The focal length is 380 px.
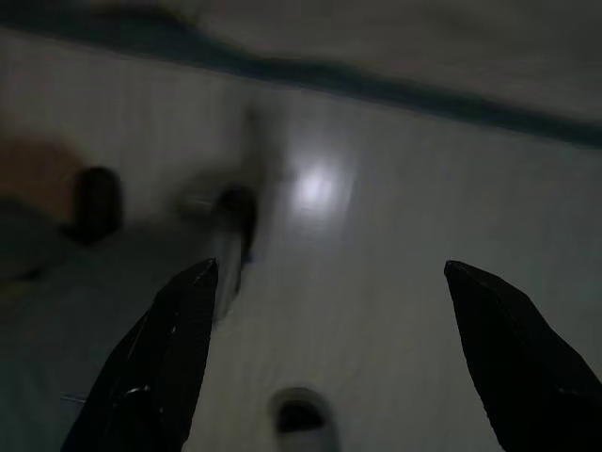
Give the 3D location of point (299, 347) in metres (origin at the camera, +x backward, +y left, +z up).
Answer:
(-0.673, 0.003, -0.223)

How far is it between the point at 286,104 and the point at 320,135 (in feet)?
0.23

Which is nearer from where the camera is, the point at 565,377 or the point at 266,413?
the point at 565,377

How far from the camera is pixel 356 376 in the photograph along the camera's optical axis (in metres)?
0.69

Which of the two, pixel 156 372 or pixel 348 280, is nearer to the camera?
pixel 156 372

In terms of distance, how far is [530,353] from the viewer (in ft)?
0.24

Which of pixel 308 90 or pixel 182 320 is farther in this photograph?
pixel 308 90

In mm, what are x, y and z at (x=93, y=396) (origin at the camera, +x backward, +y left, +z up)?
(-66, 36, -30)

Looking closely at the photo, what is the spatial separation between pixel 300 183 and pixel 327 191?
1.79 inches

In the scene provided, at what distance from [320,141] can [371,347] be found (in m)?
0.37

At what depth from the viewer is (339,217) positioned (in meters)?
0.62

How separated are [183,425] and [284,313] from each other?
1.920 ft

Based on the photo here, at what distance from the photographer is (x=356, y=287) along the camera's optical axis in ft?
2.12

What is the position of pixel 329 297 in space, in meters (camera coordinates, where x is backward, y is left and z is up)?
(-0.652, -0.049, -0.129)

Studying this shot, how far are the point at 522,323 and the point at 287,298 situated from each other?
0.59m

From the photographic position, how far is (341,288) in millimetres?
648

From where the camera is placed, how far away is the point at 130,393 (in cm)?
6.5

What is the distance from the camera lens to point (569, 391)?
2.54 inches

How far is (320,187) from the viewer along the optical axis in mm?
609

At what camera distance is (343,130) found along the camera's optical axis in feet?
1.92

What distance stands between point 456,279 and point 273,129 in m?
0.51
